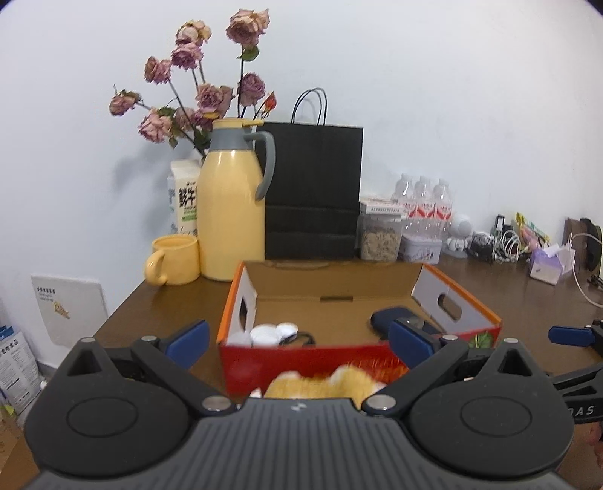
Is the surface at 328,266 further away from the camera than the surface at 455,35?
A: Yes B: No
-> B
Please tell me whether the surface at 356,55 or the surface at 120,282 is farther from the camera.
A: the surface at 356,55 B: the surface at 120,282
-> B
How far apart are the surface at 185,74 and the surface at 124,82 in real space, point to point?
A: 8.2 inches B: 2.3 inches C: 4.4 inches D: 15.4 inches
-> A
What's the spatial distance between the surface at 120,282 and the surface at 360,135?
A: 18.0 inches B: 33.5 inches
-> B
does the surface at 360,135 exceed 30 inches in distance from the camera
A: Yes B: No
-> B
Please compute the straight-line distance between the surface at 455,35 and the surface at 356,55.
A: 2.1 inches B: 15.1 inches C: 7.8 inches D: 4.0 inches
-> B
i need the depth for the surface at 185,74
A: 12.0 inches B: 24.6 inches
-> B
